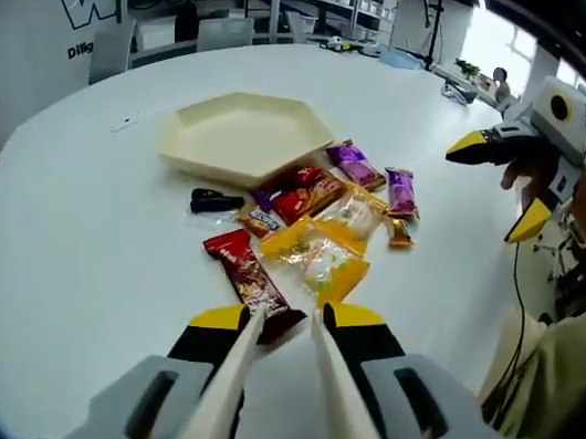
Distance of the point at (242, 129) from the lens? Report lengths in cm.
About 30.3 cm.
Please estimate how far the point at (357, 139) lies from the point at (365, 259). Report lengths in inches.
About 8.1 in.
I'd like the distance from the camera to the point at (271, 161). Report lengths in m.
About 0.260 m.
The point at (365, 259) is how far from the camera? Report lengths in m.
About 0.194 m.
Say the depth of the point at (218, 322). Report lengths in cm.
About 8.5 cm.
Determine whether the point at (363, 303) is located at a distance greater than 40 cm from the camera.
No.
